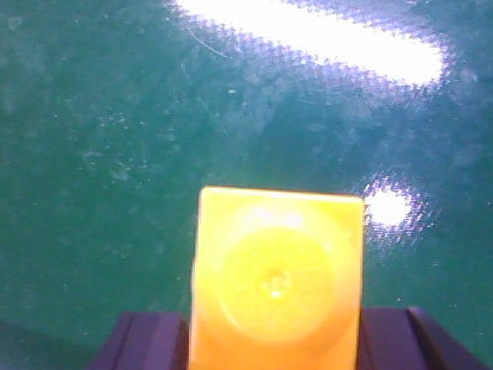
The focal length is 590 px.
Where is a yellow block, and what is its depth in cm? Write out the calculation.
Position in the image: (278, 252)
Edges: (190, 343), (354, 355)
Size in the image = √((354 - 190)² + (355 - 343)²) = 164 px
Physical size ≈ 2.9 cm
Depth = focal length · physical size / size in the image = 590 · 2.9 / 164 = 10.4 cm
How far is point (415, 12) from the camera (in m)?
0.337
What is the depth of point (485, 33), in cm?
33.4
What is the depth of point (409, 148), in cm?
30.9
